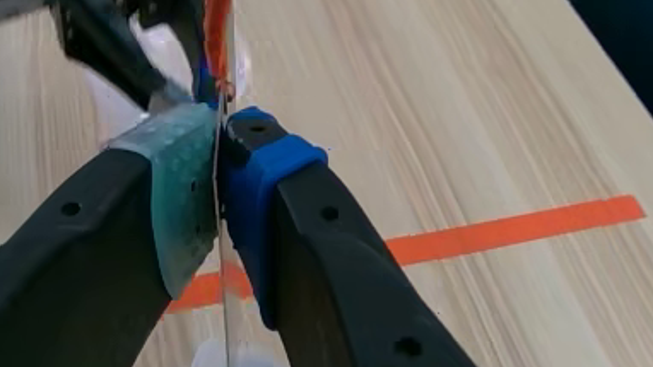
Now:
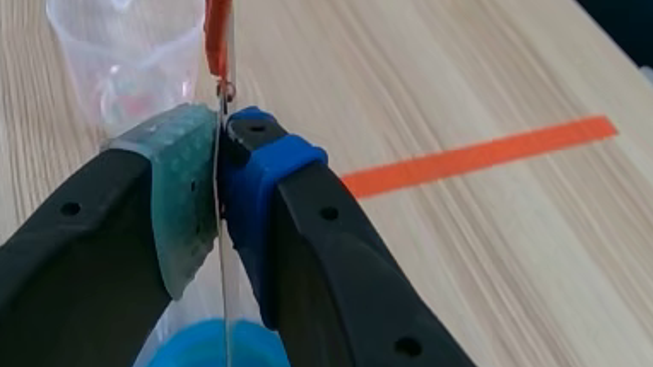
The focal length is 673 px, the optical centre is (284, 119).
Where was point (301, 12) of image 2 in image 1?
[336, 61]
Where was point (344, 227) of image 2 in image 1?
on the gripper
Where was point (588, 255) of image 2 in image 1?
[603, 346]
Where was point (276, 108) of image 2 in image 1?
hidden
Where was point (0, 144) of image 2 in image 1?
[31, 186]
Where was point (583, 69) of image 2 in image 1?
[616, 141]
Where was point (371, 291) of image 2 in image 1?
on the gripper
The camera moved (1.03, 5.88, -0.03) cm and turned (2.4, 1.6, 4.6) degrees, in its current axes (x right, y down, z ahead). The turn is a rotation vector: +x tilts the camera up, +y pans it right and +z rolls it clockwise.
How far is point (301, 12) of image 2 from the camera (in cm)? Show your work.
In image 1: (336, 61)
Lens distortion: small
With the camera's turn undone = (336, 61) rotated by (-2.4, -1.6, -4.6) degrees = (313, 86)
Shift in y = 86 - 12 = 74 px
Pixels from centre = 86 - 119 = -33 px
Depth = (focal length * move down - pixels from centre * move ahead) / shift = (673 * 5.88 - (-33) * (-0.03)) / 74 = (3957.24 - 0.99) / 74 = 3956.25 / 74 = 53.5 cm
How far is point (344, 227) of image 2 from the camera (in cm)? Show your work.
In image 1: it moves with the camera, so can't triangulate
Depth ≈ 8.7 cm
